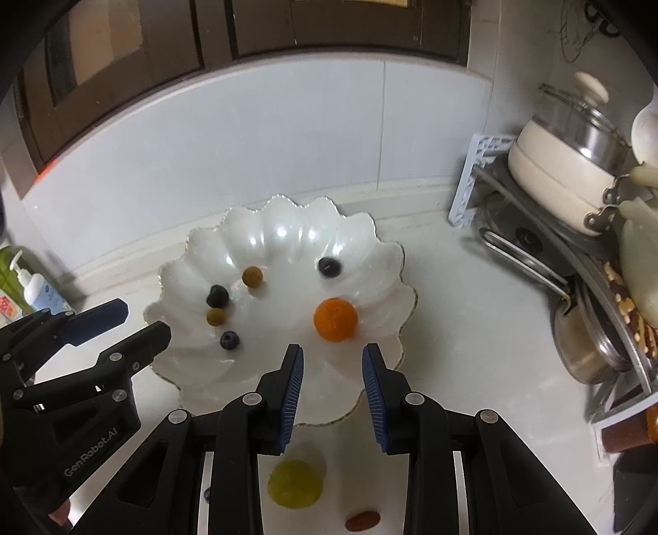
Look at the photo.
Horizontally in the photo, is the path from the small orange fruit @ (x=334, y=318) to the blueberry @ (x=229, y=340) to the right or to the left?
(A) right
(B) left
(B) left
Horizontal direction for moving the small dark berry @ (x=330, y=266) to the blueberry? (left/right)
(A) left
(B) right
(A) left
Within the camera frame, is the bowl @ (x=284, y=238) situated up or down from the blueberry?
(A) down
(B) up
(B) up
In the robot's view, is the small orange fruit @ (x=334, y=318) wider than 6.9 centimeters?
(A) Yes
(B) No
(B) No
